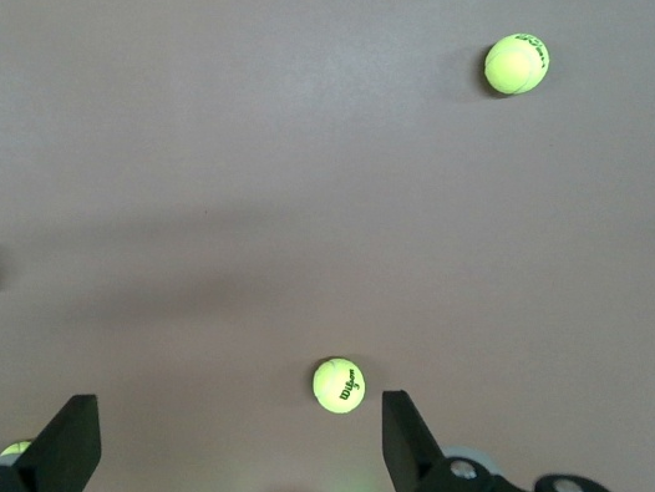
Query: How wide should I open the fingers to get around the tennis ball at (339, 385)? Report lengths in millimetres. Leave out the unit.
Result: 69
Query: Report the depth value at the tennis ball at (339, 385). Report lengths in millimetres. Leave out the unit.
Result: 621
